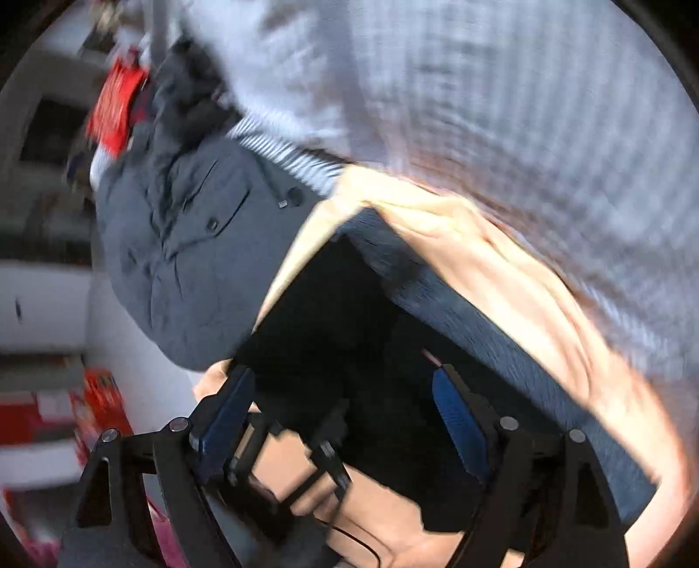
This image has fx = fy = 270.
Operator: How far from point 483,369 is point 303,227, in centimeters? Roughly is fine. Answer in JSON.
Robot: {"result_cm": 24}
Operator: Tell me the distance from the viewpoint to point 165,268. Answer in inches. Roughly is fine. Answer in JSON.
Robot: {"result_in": 16}
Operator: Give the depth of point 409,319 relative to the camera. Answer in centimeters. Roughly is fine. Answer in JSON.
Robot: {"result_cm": 25}
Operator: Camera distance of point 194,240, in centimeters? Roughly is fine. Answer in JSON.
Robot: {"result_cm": 39}
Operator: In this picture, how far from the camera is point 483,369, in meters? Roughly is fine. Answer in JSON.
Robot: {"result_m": 0.21}
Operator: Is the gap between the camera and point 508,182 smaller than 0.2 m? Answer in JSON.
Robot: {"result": true}
